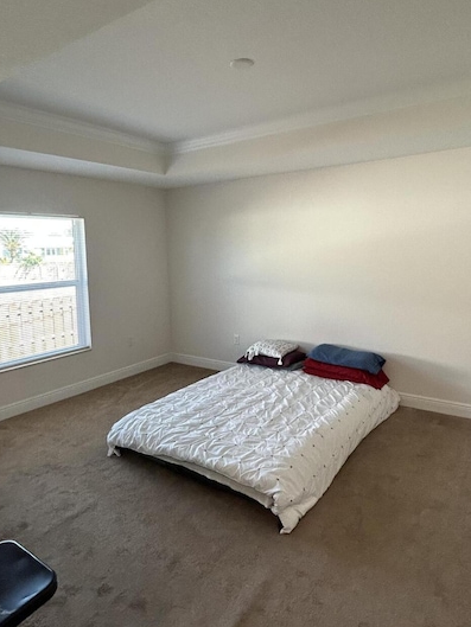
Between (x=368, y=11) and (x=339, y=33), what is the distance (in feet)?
0.71

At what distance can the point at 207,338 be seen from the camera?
17.0 feet

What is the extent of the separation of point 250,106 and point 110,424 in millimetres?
2906

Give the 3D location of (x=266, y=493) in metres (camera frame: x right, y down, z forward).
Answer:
(0.17, 0.98, 2.32)

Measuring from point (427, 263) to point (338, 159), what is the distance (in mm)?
1208

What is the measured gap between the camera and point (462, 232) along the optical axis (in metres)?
3.36

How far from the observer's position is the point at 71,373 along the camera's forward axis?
431 cm

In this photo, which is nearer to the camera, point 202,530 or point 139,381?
point 202,530

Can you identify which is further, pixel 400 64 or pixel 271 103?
pixel 271 103

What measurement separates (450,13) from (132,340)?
4207 millimetres

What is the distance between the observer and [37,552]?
217cm

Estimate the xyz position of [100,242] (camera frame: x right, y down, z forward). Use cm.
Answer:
(-148, -80, 443)

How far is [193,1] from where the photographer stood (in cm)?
171

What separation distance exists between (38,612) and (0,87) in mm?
2952

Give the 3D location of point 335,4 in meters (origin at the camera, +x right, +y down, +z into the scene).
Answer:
(0.45, -1.40, 1.76)

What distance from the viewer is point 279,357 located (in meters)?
4.11

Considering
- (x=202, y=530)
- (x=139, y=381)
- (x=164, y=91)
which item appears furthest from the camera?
(x=139, y=381)

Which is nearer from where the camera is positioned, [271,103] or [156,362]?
[271,103]

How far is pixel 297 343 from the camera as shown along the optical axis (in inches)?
172

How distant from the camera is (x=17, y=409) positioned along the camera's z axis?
3.84 meters

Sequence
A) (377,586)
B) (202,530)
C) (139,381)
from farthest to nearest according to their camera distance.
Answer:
(139,381) > (202,530) > (377,586)

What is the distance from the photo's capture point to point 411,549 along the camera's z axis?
2124 mm

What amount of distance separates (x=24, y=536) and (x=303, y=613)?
152 centimetres
